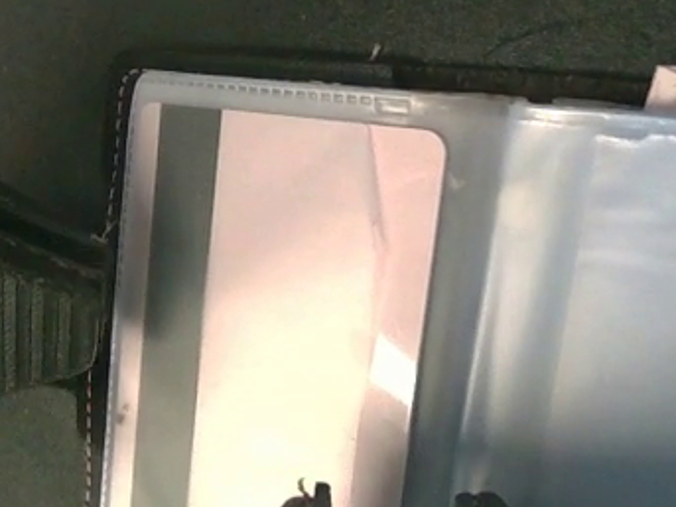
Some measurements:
estimated depth of the surface at (140, 407): 12.6 centimeters
the surface at (117, 356) vs the surface at (464, 306) nearer: the surface at (464, 306)
the surface at (525, 362) distance from lens: 8.8 centimeters
the surface at (580, 54) distance from lens: 9.2 centimeters
distance from the surface at (580, 54) to the surface at (367, 462): 5.7 centimeters
